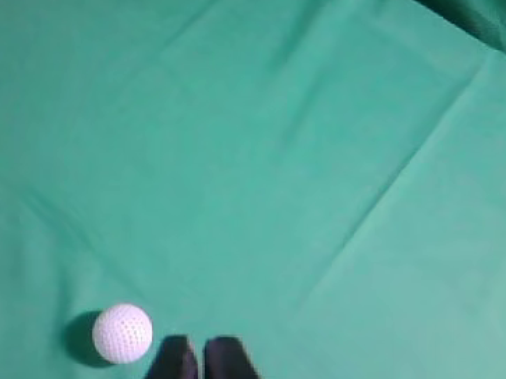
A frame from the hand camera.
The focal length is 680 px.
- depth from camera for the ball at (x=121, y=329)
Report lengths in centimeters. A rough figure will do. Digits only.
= 45
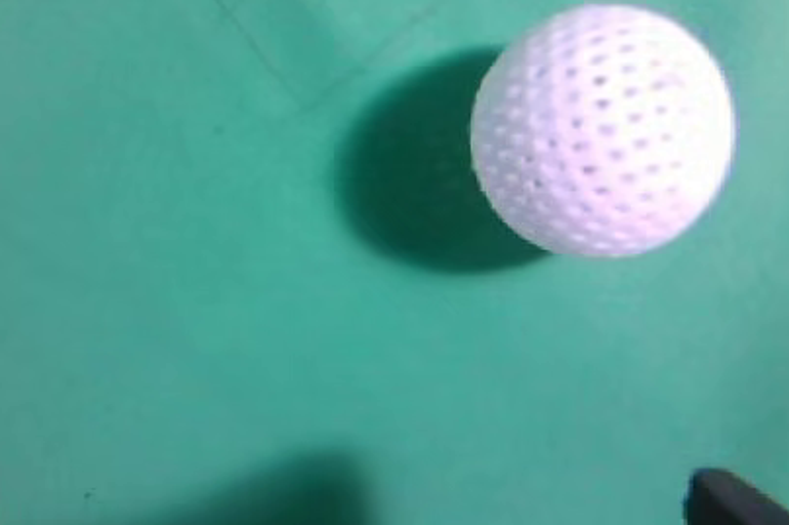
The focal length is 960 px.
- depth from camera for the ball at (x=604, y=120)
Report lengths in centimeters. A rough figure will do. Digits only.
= 13
